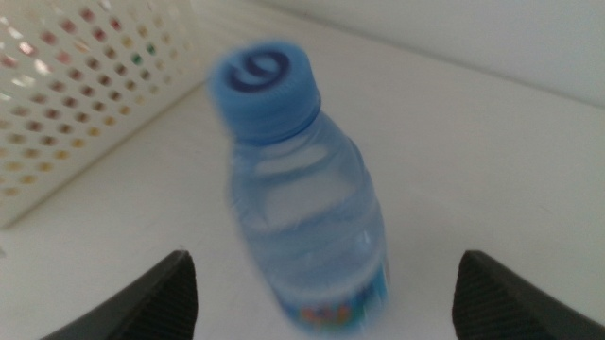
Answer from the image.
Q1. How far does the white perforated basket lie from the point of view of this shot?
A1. Approx. 12.8 in.

